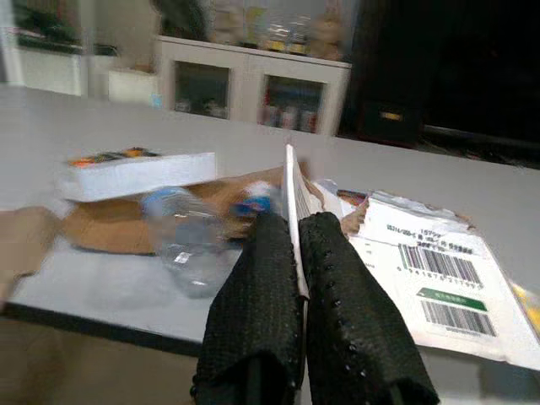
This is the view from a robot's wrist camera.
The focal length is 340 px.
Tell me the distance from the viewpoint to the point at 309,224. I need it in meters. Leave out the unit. 0.088
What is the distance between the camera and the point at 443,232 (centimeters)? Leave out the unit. 16.6
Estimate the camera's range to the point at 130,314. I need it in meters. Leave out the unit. 0.241
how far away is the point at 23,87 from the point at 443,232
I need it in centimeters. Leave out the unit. 106.1
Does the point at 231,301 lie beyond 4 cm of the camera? Yes
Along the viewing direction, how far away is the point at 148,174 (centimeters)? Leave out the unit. 36.7
